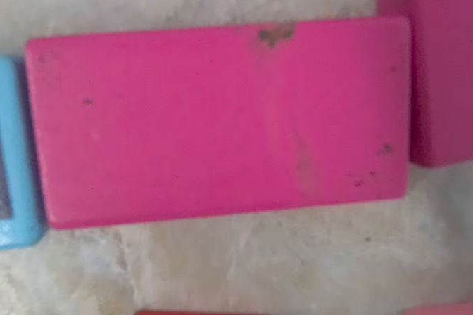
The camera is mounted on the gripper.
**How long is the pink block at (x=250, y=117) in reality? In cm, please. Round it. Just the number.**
6

